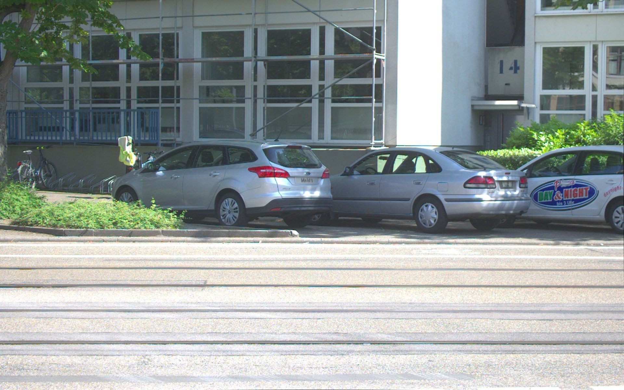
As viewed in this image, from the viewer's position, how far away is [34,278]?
11.7m

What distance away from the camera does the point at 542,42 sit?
31802 millimetres

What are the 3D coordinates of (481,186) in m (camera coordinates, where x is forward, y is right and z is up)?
(17.69, 2.72, 0.08)

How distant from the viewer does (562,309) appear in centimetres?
1002

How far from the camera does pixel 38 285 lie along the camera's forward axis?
11.3 meters

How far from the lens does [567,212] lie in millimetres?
18970

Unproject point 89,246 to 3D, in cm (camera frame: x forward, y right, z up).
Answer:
(1561, -309, -77)

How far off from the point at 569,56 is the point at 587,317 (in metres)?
26.6

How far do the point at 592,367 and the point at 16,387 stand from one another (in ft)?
12.5

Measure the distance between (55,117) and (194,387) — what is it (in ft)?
73.8

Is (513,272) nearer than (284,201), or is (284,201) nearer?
(513,272)

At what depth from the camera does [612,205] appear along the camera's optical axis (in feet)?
60.4

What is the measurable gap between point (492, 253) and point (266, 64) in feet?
42.5

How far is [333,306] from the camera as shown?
9.94 metres

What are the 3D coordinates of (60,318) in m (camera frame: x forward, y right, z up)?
(9.11, -2.04, -1.03)

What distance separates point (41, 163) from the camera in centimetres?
2650

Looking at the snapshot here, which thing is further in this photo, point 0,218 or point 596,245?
point 0,218

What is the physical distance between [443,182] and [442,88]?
10850 mm

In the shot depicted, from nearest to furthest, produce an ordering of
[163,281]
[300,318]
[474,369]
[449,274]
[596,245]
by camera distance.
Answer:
1. [474,369]
2. [300,318]
3. [163,281]
4. [449,274]
5. [596,245]

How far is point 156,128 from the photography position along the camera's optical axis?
27.3 meters

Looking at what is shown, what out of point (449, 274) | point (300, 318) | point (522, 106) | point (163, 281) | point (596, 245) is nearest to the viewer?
point (300, 318)

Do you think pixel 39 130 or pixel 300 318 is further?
pixel 39 130

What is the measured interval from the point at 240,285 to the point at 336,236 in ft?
20.5
